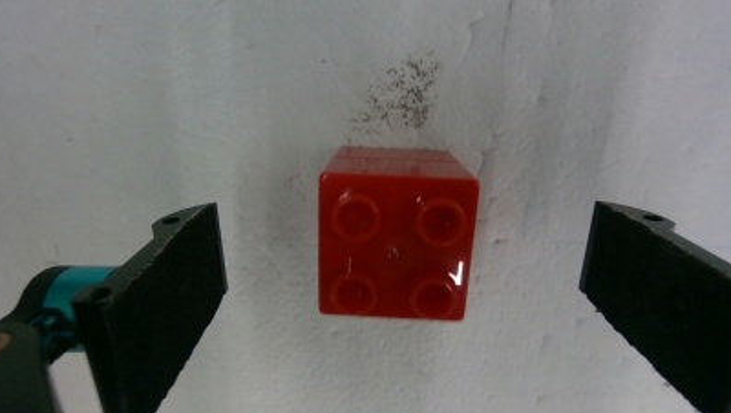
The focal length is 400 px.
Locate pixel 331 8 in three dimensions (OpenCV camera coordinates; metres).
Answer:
(-0.009, -0.052, 0.104)

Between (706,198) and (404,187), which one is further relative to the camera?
(706,198)

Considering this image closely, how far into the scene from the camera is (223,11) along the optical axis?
10.5 cm

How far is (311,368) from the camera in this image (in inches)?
5.41

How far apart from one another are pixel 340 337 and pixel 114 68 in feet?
0.350

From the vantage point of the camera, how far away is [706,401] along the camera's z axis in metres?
0.068

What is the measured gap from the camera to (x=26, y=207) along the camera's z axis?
123 mm

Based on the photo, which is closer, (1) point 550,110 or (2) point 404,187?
(2) point 404,187

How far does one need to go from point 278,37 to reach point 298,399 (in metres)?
0.120

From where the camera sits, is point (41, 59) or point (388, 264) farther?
point (41, 59)

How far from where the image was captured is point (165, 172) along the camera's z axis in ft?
0.389

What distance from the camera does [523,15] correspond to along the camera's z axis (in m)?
0.103

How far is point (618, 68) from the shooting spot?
4.19 inches

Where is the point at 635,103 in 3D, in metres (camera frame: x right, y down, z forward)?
(0.074, -0.028, 0.109)

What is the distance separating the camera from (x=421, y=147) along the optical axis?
4.48 inches

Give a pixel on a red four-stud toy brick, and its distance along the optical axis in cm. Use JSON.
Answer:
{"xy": [397, 232], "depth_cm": 7.8}

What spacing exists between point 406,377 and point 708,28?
0.133 m

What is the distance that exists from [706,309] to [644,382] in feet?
0.289
